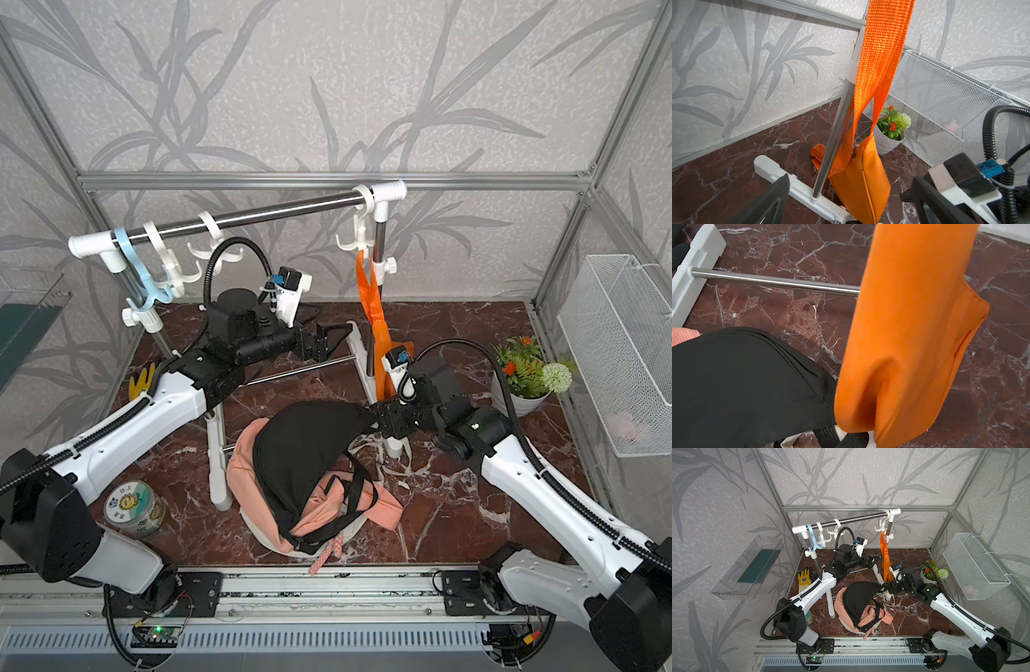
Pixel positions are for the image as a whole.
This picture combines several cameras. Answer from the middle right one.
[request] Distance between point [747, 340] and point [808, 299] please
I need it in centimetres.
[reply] 14.7
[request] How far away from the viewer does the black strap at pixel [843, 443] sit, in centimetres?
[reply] 19.9
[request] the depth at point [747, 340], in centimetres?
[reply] 27.0
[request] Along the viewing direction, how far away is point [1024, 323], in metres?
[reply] 0.356
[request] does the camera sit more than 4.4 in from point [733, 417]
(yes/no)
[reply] Yes
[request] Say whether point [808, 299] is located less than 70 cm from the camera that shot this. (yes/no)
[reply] Yes
